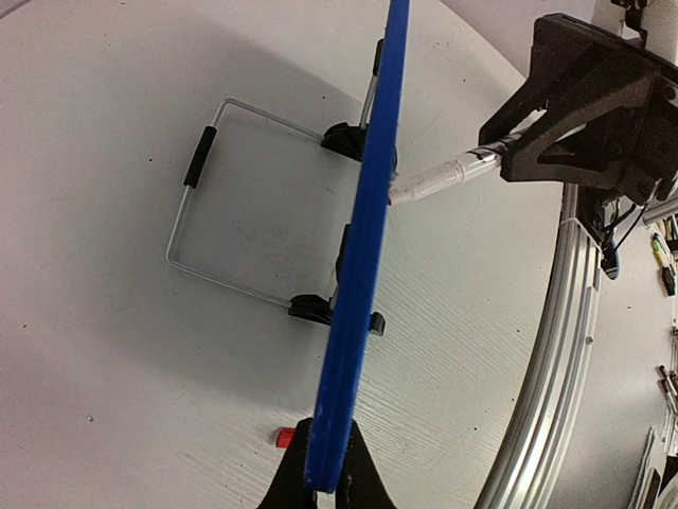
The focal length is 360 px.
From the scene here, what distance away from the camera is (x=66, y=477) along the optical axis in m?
0.166

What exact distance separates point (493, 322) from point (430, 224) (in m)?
0.123

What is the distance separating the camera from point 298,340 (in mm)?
263

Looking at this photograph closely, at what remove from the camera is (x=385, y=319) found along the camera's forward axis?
296 mm

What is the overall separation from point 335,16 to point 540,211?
0.382m

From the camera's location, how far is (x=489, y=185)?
1.343ft

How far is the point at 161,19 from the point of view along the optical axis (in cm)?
30.2

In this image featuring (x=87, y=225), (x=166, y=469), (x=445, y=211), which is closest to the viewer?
(x=166, y=469)

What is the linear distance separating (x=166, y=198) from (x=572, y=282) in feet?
1.599

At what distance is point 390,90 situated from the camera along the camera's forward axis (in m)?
0.075

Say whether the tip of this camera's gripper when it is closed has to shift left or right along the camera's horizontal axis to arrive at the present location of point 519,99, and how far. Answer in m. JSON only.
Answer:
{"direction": "right", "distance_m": 0.083}

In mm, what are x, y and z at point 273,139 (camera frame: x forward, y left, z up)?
(308, 50, 96)

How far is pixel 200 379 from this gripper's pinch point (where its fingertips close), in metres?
0.165

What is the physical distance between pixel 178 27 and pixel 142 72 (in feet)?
0.252

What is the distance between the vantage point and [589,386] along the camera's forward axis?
37.5cm

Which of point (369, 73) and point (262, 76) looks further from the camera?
point (369, 73)

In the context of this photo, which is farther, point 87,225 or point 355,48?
point 355,48

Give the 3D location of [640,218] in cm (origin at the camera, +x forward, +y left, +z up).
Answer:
(61.2, -71.1, 6.7)

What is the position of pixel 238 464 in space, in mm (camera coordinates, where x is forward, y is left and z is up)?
(218, 64, -153)

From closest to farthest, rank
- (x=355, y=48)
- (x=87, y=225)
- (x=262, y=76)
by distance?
1. (x=87, y=225)
2. (x=262, y=76)
3. (x=355, y=48)

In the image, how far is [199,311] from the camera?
242 millimetres

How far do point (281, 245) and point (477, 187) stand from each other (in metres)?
0.252

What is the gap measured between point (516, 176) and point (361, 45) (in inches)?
13.93

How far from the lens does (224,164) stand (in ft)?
0.925

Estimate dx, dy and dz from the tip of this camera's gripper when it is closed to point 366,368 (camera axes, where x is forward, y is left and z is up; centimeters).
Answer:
(18.3, -2.9, -4.4)

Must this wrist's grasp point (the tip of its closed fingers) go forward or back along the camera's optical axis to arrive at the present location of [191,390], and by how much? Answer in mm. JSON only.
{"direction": "forward", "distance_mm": 129}

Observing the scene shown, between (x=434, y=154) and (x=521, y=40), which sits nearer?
(x=434, y=154)
